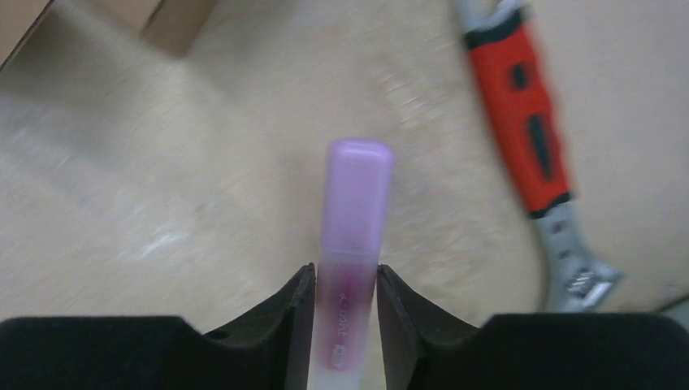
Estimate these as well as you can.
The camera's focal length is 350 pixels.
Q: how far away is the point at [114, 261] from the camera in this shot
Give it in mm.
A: 162 millimeters
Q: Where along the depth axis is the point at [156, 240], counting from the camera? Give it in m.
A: 0.164 meters
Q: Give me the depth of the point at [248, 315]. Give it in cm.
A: 8.8 centimeters
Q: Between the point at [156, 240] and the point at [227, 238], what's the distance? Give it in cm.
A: 3.2 centimeters
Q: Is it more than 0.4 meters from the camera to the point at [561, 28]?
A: No
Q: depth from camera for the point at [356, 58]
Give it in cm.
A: 16.6 centimeters
